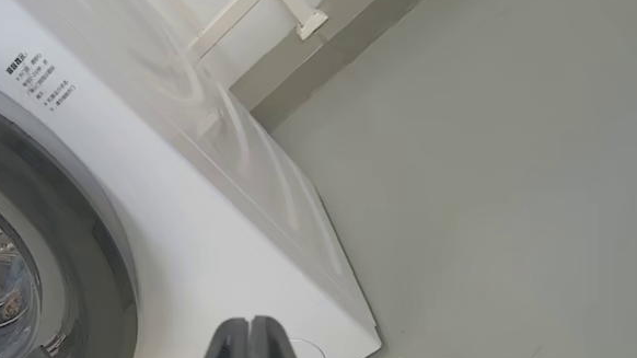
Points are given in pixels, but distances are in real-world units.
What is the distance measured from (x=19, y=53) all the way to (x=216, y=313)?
302 millimetres

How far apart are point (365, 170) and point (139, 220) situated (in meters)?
0.516

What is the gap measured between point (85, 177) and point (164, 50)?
255 mm

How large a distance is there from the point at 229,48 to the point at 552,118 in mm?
778

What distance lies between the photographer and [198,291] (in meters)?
0.514

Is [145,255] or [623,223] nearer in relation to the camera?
[145,255]

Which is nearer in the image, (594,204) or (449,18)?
(594,204)

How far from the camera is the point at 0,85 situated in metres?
0.381

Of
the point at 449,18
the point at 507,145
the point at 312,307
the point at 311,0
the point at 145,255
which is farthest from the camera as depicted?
the point at 311,0

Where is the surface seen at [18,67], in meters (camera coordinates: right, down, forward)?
(-0.221, -0.084, 0.379)

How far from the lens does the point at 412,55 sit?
1102 mm

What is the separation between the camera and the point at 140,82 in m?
0.468

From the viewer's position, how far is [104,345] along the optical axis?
465 millimetres

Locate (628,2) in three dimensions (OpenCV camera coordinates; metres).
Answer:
(0.403, -0.228, 0.802)

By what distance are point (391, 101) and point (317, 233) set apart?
421mm

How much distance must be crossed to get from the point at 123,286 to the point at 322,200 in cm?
52.2

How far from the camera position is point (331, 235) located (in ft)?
2.463

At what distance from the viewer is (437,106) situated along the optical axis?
3.029 feet

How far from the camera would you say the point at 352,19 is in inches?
46.31

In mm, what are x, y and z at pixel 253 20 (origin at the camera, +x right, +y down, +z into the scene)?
(-153, -361, 1276)

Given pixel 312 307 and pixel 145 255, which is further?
pixel 312 307

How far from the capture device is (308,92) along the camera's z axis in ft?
4.008

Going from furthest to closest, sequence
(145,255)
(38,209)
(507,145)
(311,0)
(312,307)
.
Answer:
1. (311,0)
2. (507,145)
3. (312,307)
4. (145,255)
5. (38,209)
